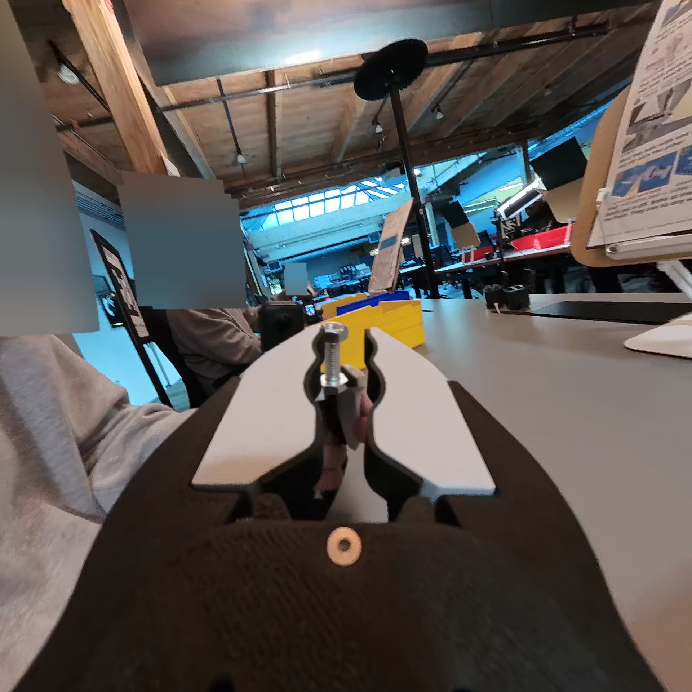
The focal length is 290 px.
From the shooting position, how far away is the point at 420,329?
667mm

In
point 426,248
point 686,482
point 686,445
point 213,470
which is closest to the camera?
point 213,470

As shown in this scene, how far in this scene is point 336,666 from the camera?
0.04m

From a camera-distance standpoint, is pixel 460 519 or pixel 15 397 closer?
pixel 460 519

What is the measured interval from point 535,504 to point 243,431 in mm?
69

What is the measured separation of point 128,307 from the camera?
2.758 feet

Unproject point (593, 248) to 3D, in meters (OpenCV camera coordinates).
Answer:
(0.333, -0.132, 0.391)

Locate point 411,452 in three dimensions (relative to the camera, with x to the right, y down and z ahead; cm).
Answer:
(1.6, 2.6, 7.2)

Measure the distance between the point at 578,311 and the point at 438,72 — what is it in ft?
17.36

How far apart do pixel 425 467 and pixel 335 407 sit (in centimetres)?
15.0

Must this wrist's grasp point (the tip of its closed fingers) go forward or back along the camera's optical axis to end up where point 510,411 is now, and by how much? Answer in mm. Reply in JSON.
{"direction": "forward", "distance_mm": 198}

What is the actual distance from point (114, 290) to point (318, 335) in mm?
895

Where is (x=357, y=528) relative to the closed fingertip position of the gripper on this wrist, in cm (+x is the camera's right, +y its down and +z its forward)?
(0.2, 4.1, -9.2)

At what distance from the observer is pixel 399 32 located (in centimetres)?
214.7

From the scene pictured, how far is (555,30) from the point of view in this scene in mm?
3839

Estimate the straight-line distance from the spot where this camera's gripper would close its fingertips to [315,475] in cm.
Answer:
8.1

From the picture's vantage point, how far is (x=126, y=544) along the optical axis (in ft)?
0.18

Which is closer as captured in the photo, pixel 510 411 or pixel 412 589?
pixel 412 589

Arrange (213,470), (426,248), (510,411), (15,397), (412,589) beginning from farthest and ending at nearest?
(426,248) > (510,411) > (15,397) > (213,470) > (412,589)

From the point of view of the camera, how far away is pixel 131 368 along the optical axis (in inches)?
159.90

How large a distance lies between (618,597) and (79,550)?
0.37 meters

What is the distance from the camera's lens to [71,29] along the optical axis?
2.29 metres

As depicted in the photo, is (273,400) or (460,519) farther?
(273,400)

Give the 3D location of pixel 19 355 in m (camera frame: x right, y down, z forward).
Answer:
(-0.300, 0.008, 0.267)

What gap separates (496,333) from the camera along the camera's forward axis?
0.63 m

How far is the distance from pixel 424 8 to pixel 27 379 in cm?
325.8

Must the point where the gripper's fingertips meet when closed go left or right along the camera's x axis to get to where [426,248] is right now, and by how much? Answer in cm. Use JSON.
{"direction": "right", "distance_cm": 49.0}
